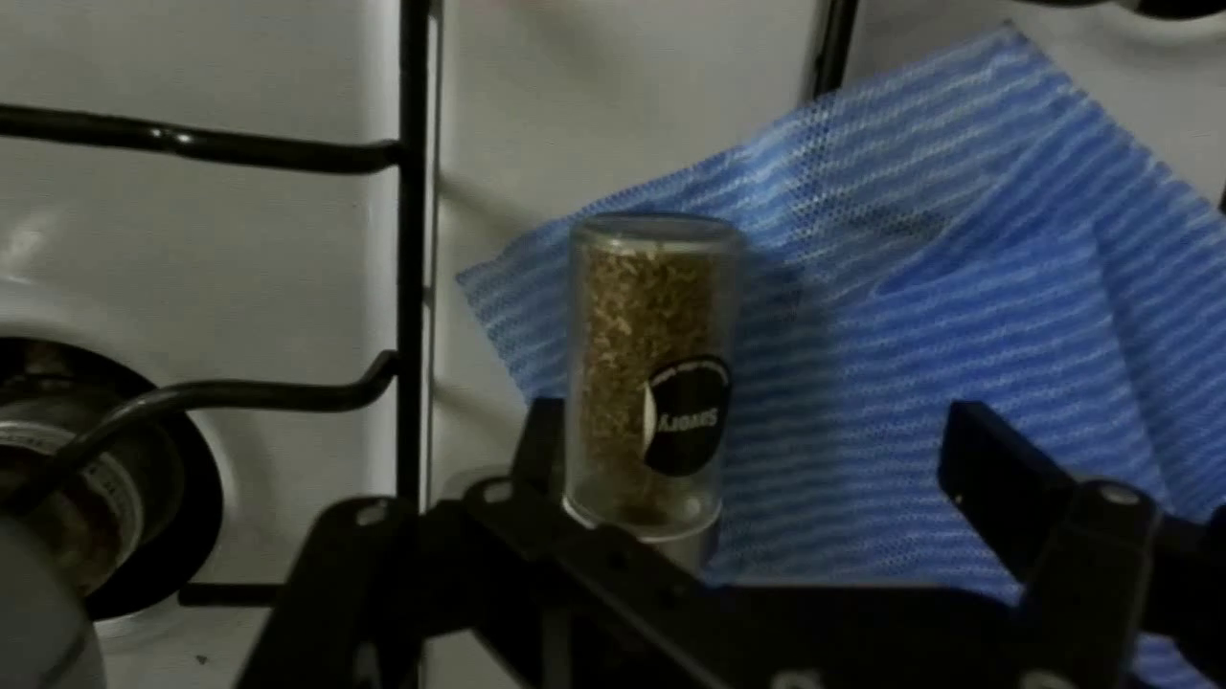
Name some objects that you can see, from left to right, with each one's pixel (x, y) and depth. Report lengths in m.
black metal stove grate: [407, 153], 0.183 m
glass spice jar: [654, 298], 0.163 m
blue striped cloth: [964, 221], 0.178 m

